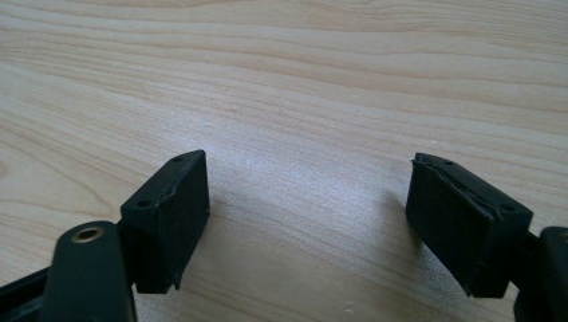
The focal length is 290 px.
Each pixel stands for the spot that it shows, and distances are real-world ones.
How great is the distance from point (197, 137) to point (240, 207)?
0.036 metres

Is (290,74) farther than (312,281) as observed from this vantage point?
Yes

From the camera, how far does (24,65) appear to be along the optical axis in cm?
13.8

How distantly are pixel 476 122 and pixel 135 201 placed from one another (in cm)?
13.1

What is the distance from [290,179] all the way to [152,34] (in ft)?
0.349

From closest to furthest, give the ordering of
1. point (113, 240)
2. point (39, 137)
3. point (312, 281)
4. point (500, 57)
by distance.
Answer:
point (113, 240), point (312, 281), point (39, 137), point (500, 57)

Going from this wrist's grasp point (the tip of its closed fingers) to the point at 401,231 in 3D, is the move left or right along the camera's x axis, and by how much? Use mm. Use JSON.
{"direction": "right", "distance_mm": 32}

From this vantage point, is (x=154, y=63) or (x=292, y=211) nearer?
(x=292, y=211)

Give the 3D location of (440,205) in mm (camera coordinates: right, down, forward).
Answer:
(41, 12, 76)

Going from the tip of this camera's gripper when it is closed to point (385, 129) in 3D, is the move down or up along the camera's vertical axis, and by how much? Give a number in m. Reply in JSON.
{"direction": "up", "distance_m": 0.020}

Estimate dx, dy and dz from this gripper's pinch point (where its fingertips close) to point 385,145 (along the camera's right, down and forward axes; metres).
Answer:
(0.032, -0.013, 0.005)

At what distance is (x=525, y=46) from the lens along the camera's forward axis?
0.473 ft

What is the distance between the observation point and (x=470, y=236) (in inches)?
2.60

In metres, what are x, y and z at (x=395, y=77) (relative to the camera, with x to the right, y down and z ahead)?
(0.052, -0.039, 0.134)

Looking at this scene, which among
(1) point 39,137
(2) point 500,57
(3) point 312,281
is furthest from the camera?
(2) point 500,57

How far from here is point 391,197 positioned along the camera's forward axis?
10.7cm

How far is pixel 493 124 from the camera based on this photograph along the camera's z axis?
0.122 metres

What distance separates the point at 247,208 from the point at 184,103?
56 mm

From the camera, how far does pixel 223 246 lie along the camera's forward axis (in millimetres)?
99

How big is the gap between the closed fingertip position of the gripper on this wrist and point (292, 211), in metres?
0.015

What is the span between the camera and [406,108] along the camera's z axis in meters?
0.126

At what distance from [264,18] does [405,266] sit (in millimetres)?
134

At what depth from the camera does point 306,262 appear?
0.097 m

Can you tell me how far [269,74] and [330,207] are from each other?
68 millimetres

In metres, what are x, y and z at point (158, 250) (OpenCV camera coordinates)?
(-0.027, 0.019, 0.062)

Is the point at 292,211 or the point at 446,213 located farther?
the point at 292,211

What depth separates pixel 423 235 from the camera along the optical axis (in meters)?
0.087
